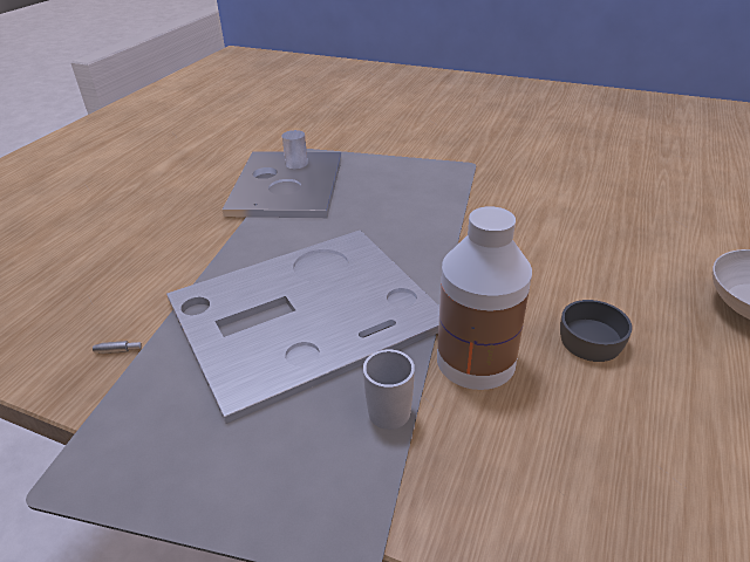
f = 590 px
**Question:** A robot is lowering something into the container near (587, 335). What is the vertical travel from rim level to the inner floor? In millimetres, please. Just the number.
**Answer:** 18

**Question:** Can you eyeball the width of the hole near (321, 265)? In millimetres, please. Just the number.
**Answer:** 52

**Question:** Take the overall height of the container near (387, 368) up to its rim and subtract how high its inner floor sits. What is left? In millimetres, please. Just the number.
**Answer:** 39

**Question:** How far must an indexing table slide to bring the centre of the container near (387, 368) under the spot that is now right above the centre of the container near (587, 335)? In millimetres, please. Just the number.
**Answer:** 180

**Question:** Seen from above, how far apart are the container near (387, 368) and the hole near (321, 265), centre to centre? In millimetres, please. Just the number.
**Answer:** 180

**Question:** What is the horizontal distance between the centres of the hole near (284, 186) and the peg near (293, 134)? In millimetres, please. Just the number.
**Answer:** 58

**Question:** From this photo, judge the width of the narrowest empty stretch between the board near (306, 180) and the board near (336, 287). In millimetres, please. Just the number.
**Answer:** 50

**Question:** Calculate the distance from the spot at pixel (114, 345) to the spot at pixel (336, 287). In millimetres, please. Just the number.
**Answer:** 189

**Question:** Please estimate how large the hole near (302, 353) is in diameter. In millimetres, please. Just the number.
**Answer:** 27

